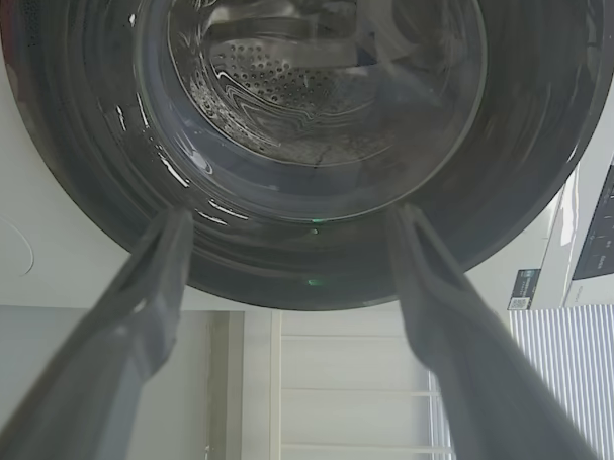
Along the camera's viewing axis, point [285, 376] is 2248 mm out.
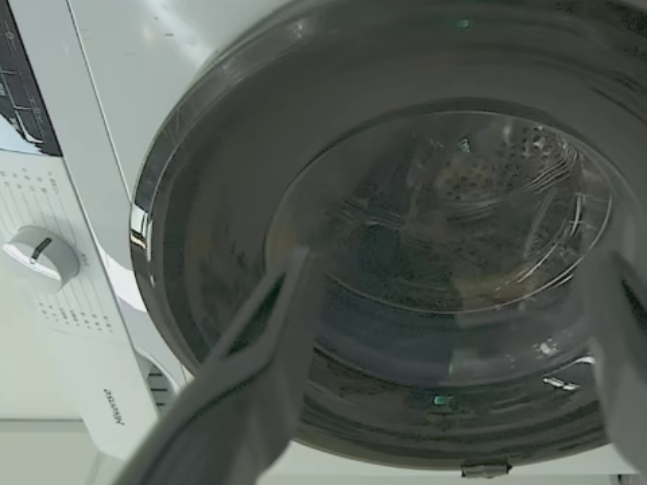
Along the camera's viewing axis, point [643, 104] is 379 mm out.
